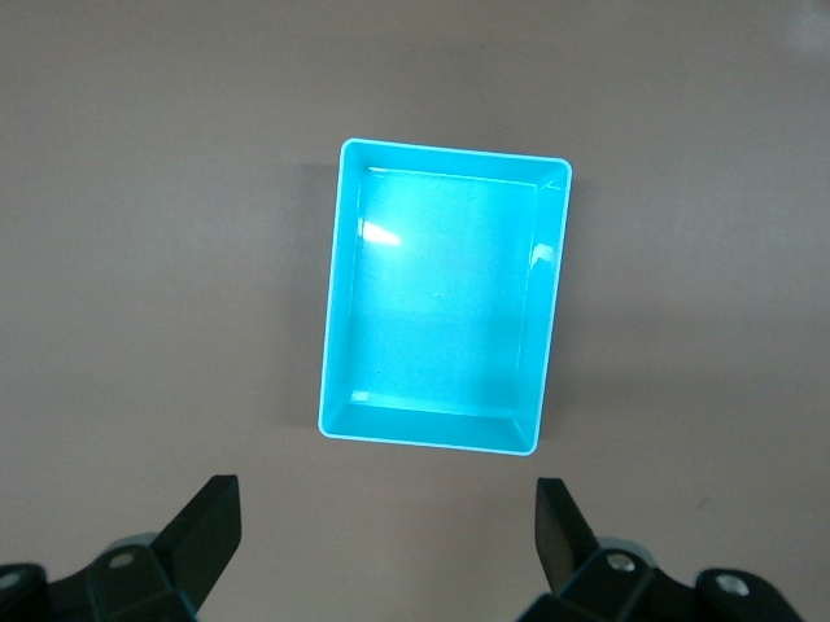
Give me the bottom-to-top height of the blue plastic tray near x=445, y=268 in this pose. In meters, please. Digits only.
0.080
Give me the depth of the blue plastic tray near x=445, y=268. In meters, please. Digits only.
0.632
